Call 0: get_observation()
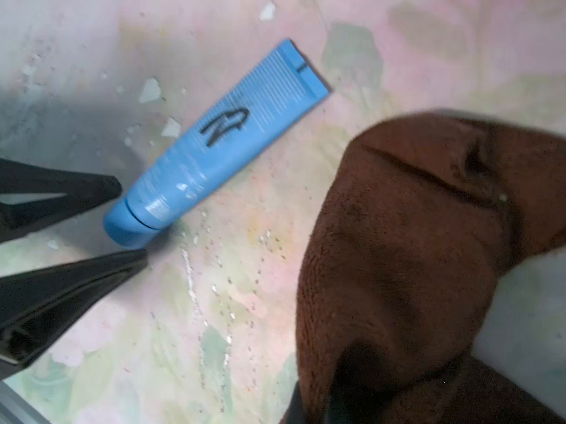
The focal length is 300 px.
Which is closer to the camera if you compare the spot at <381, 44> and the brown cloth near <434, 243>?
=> brown cloth near <434, 243>
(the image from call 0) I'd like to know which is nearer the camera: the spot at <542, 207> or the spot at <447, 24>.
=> spot at <542, 207>
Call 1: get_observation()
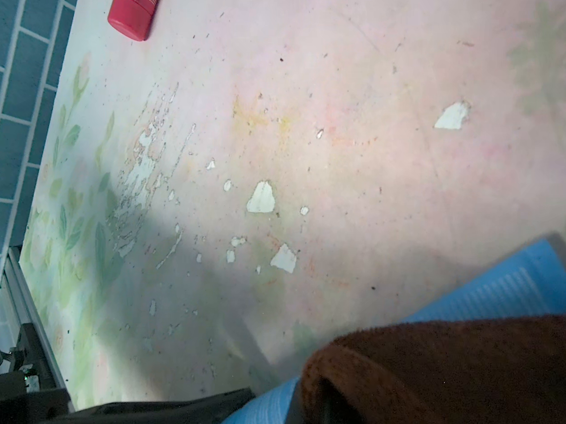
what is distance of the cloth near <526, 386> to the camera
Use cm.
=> 7.6
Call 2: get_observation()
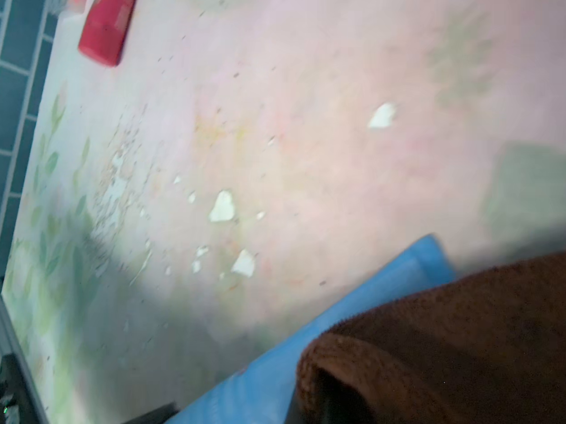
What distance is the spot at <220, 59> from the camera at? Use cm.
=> 19.9
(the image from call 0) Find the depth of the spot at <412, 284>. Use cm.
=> 11.5
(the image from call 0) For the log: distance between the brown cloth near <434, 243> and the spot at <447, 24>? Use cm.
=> 10.3
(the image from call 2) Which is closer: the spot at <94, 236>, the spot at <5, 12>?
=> spot at <94, 236>
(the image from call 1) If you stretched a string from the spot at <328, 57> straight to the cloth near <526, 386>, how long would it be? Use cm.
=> 14.5
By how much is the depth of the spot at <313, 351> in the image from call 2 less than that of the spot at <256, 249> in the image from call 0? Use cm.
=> 10.8
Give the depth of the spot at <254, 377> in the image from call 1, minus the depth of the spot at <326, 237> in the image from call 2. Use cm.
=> 3.0
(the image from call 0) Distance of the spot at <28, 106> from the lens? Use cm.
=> 29.5
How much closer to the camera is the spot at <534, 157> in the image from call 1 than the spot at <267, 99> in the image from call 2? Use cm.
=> 7.4
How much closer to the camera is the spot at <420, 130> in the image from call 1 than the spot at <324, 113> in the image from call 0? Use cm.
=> 5.2
